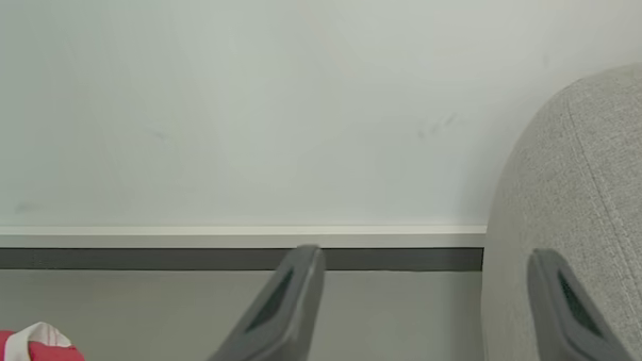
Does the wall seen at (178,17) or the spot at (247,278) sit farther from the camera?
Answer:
spot at (247,278)
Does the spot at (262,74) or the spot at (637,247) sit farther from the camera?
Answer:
spot at (262,74)
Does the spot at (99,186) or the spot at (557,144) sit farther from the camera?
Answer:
spot at (99,186)
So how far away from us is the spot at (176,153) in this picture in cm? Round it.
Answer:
62
